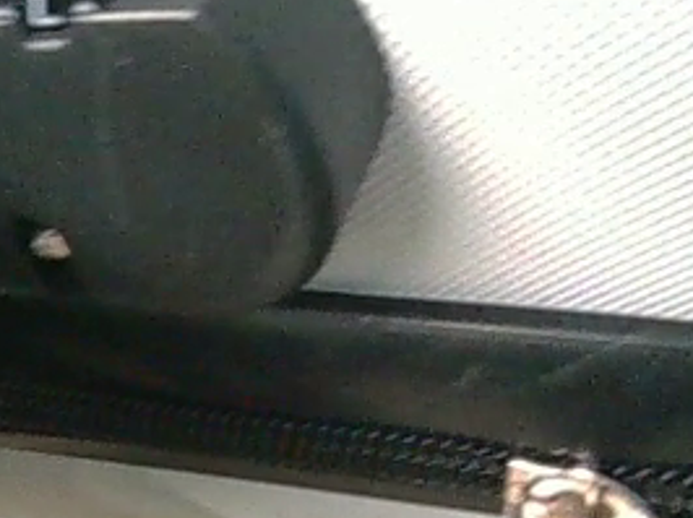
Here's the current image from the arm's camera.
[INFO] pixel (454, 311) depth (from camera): 8.8 cm
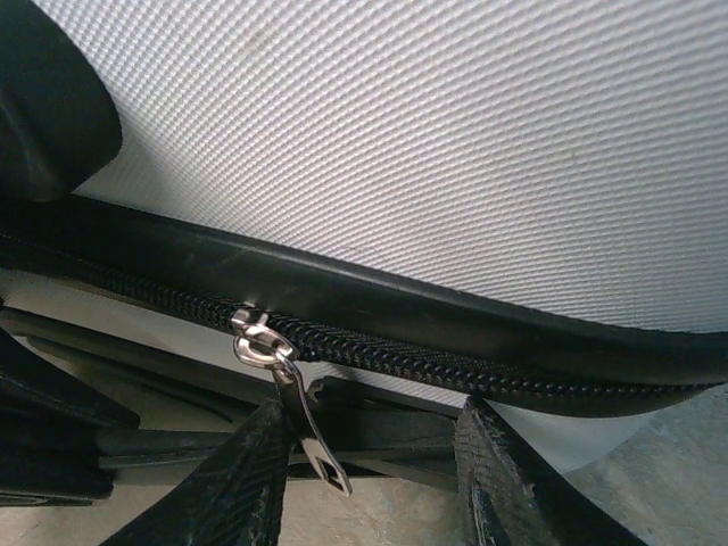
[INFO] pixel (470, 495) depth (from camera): 8.4 cm
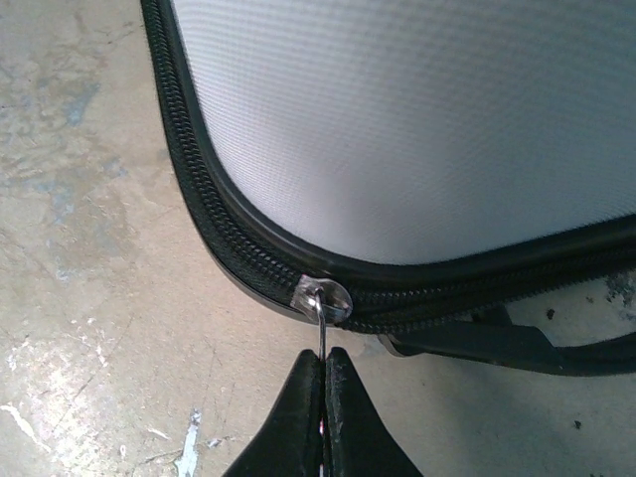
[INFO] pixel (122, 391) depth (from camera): 17.9 cm
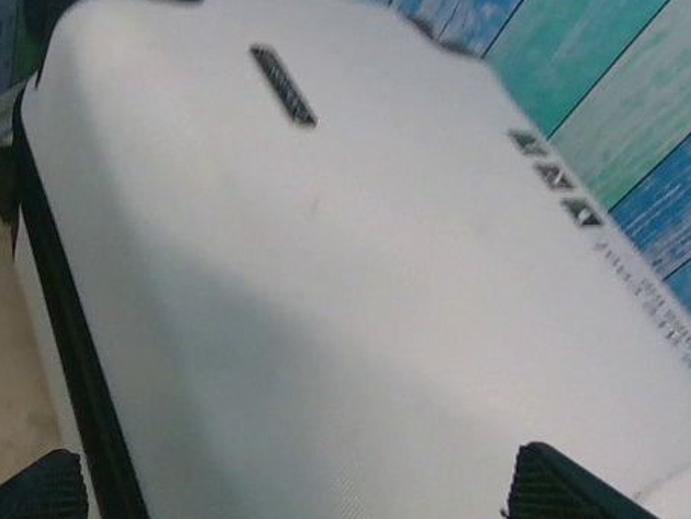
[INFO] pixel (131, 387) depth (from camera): 20.9 cm
